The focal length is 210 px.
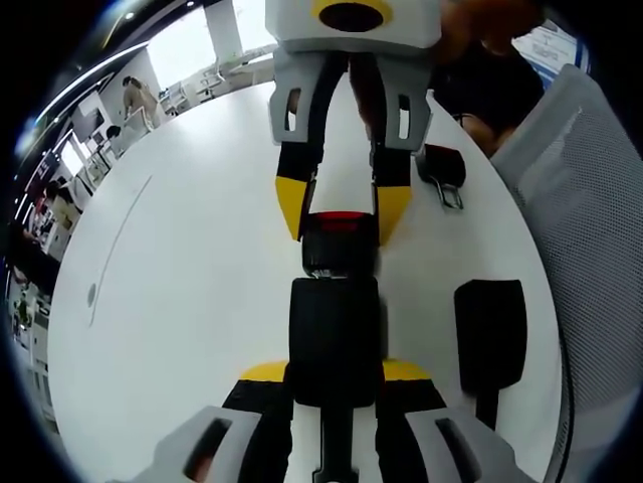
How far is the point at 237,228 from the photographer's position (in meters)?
0.181

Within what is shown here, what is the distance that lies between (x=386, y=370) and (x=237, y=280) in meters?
0.126

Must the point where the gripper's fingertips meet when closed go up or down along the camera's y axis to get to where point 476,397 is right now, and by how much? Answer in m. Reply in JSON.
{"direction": "down", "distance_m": 0.042}

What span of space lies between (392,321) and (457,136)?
29.0 cm

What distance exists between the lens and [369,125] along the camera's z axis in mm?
120

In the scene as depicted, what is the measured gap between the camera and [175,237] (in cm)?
18.6

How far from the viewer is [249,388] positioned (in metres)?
0.071

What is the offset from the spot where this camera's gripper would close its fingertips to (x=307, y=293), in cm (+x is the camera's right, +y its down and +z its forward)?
(-1.6, -3.8, 0.2)

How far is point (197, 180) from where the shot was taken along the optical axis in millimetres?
229

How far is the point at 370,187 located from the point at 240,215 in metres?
0.127

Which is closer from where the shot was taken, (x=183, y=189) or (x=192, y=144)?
(x=183, y=189)

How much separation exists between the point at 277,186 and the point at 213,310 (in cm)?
10.6

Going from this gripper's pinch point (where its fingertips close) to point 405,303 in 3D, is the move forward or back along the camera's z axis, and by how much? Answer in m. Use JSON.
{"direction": "forward", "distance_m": 0.023}

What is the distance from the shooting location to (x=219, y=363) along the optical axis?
0.414 feet

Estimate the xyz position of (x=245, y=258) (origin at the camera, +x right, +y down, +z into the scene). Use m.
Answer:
(-0.070, 0.002, 0.166)

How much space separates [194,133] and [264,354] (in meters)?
0.449

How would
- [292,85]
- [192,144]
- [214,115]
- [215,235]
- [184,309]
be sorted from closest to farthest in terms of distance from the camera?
[292,85] → [184,309] → [215,235] → [192,144] → [214,115]

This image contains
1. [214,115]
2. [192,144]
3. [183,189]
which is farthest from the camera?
[214,115]

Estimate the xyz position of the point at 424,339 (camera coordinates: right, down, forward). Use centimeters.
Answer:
(6.3, 5.6, 12.6)

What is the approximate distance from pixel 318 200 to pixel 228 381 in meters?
0.167

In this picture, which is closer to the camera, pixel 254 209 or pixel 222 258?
pixel 222 258

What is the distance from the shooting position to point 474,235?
160 millimetres

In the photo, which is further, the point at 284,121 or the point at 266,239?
the point at 266,239

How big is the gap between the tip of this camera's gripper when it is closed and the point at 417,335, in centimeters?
5.6

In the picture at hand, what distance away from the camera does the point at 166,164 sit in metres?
0.276

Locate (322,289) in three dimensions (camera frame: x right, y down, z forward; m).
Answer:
(-0.005, 0.018, 0.118)

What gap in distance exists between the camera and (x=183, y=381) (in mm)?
118
